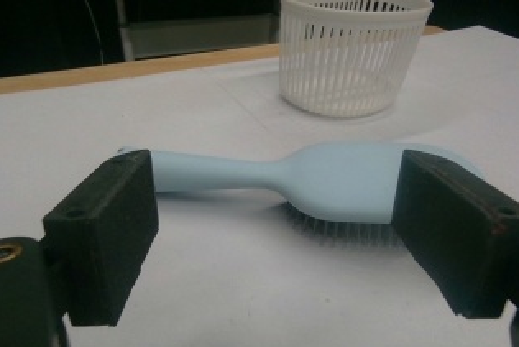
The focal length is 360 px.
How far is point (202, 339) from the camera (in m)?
0.167
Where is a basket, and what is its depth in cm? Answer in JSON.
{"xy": [350, 38], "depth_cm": 28.7}
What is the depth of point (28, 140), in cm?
28.3
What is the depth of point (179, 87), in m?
0.373
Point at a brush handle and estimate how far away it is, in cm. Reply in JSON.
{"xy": [186, 173], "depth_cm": 22.3}
